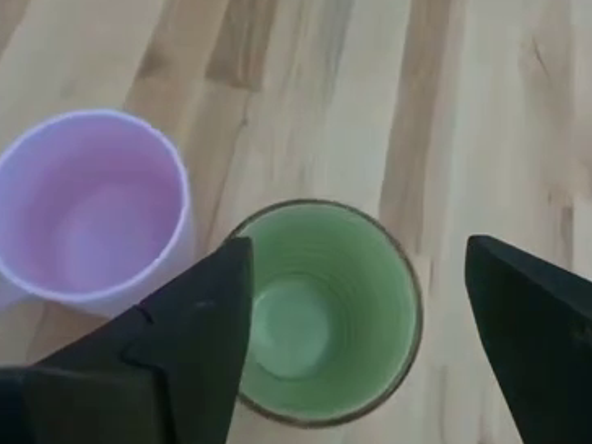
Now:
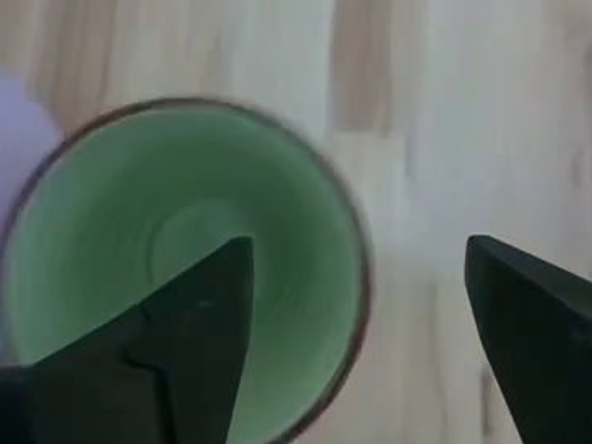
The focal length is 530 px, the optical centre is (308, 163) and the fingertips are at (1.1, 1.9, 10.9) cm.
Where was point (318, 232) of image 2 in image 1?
[388, 298]
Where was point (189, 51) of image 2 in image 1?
[282, 179]
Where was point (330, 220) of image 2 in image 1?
[397, 288]
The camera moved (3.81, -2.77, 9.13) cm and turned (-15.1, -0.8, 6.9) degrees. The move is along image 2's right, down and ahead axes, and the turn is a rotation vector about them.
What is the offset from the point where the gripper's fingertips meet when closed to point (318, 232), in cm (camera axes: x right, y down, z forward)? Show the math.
Match in image 1: (388, 298)
Lens distortion: small
With the camera's turn undone = (388, 298) rotated by (15.1, 0.8, -6.9) degrees = (400, 145)
Parallax in y = 145 - 232 = -87 px
Pixels from centre = 145 - 163 = -18 px
Depth = (focal length * move down - pixels from centre * move ahead) / parallax = (530 * (-2.77) - (-18) * 9.13) / (-87) = (-1468.1 - (-164.34)) / (-87) = -1303.76 / (-87) = 15.0 cm
Right of the camera = (x - centre x) * depth / focal length = (318 - 308) * 15.0 / 530 = 0.3 cm
Down from the camera = (y - centre y) * depth / focal length = (232 - 163) * 15.0 / 530 = 2.0 cm
From the fingertips = (right, down, depth) - fingertips = (0.3, 2.0, 15.0) - (1.1, 1.9, 10.9) = (-0.8, 0.1, 4.1) cm
Between the fingers? no
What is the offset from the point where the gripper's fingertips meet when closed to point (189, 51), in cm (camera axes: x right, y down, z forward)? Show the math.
Match in image 1: (282, 179)
Lens distortion: small
With the camera's turn undone = (282, 179) rotated by (15.1, 0.8, -6.9) degrees = (282, 40)
Parallax in x = 282 - 189 = 93 px
Pixels from centre = 282 - 308 = -26 px
Depth = (focal length * move right - pixels from centre * move ahead) / parallax = (530 * 3.81 - (-26) * 9.13) / 93 = (2019.3 - (-237.38)) / 93 = 2256.68 / 93 = 24.3 cm
Right of the camera = (x - centre x) * depth / focal length = (189 - 308) * 24.3 / 530 = -5.5 cm
Down from the camera = (y - centre y) * depth / focal length = (51 - 163) * 24.3 / 530 = -5.1 cm
From the fingertips = (right, down, depth) - fingertips = (-5.5, -5.1, 24.3) - (1.1, 1.9, 10.9) = (-6.6, -7.0, 13.4) cm
Between the fingers? no
